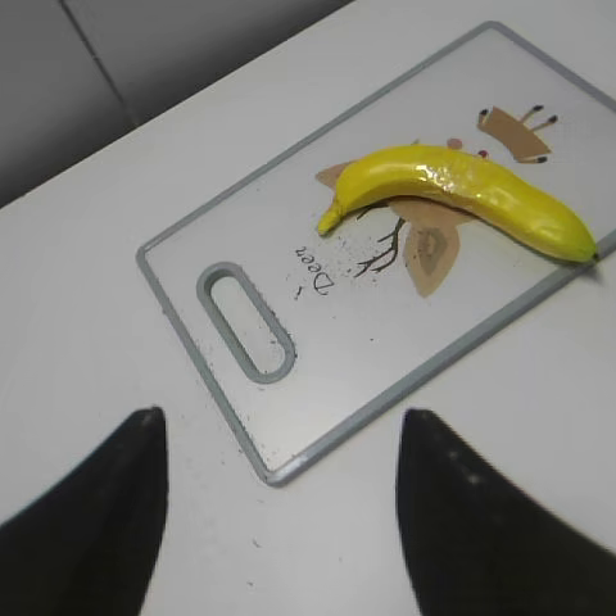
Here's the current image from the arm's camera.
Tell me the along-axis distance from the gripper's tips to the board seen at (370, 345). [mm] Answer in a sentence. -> The board seen at (370, 345) is 283 millimeters ahead.
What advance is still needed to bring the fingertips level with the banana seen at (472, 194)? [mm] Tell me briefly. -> 320 millimeters.
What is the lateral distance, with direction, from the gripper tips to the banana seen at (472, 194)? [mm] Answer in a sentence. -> It's 132 millimeters to the right.
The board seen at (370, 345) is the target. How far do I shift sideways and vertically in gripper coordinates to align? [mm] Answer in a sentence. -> It's 63 millimeters to the right and 112 millimeters down.
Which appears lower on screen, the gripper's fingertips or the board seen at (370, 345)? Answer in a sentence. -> In the photo, the gripper's fingertips appear lower than the board seen at (370, 345).
